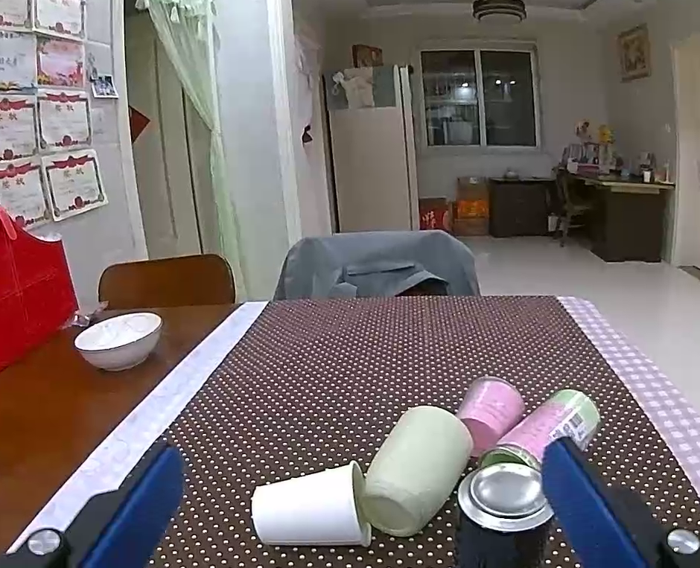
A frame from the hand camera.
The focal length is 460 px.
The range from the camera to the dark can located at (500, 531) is 22.0 cm.
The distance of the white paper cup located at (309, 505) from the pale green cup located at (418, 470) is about 9.2 cm.
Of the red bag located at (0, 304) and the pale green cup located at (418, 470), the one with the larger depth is the red bag.
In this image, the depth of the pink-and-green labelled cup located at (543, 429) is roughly 36.5 cm.
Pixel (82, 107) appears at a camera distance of 127.9 cm.
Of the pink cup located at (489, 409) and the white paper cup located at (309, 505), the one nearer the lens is the white paper cup.
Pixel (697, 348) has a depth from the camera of 199.9 cm.
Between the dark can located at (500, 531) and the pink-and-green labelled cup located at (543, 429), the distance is 17.0 cm.
